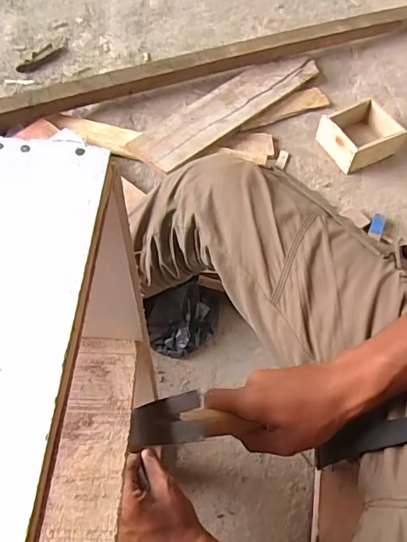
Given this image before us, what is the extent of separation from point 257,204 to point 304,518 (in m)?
0.453

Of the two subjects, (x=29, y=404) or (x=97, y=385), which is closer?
(x=29, y=404)

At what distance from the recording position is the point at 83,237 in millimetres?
186

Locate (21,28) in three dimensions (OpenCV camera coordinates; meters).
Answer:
(-0.468, -0.624, 1.212)

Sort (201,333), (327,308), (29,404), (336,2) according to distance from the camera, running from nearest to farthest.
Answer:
(29,404)
(327,308)
(201,333)
(336,2)

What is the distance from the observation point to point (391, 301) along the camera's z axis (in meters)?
0.458

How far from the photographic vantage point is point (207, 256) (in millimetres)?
583

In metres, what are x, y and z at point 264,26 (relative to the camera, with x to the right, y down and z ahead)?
(0.164, -0.659, 1.264)

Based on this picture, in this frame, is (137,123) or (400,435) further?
(137,123)

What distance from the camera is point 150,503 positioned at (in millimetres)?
427

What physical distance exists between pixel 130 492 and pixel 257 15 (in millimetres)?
1258

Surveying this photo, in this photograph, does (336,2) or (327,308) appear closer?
(327,308)

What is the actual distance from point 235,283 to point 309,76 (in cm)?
79.1

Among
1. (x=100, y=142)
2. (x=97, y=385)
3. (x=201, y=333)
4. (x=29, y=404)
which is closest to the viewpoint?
(x=29, y=404)

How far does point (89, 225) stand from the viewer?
0.190 meters

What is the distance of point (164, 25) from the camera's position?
48.80 inches

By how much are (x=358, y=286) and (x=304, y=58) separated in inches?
34.57

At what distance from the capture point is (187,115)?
1.028m

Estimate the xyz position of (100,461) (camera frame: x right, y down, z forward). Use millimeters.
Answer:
(-70, 130, 318)

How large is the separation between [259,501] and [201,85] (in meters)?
0.883

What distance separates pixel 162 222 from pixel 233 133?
1.583 ft

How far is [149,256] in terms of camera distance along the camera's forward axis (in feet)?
2.023

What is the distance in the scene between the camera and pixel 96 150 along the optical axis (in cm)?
21.2
